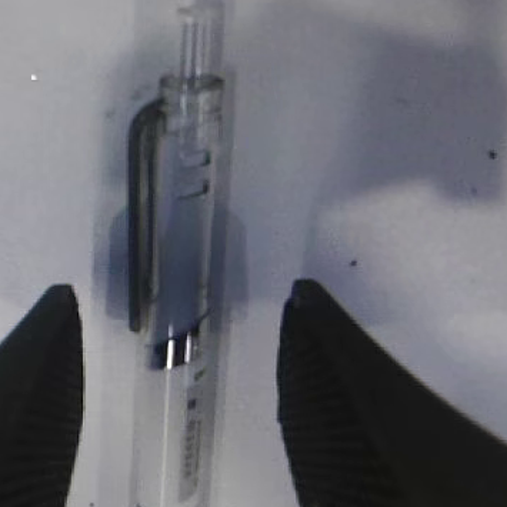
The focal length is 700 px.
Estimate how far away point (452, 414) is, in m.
0.079
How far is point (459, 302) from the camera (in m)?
0.128
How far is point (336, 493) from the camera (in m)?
0.086
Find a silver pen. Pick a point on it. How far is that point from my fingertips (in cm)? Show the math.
Where the fingertips would meet: at (175, 302), depth ≈ 12.1 cm
Silver pen: at (174, 133), depth ≈ 11.9 cm
Forward = object depth - fingertip depth = 11.9 - 12.1 = -0.2 cm
Right of the fingertips ≈ 0.0 cm
Down from the fingertips ≈ -2.9 cm
Total distance = sqrt(forward^2 + right^2 + down^2) = sqrt((-0.2)^2 + 0.0^2 + (-2.9)^2) = 2.9 cm
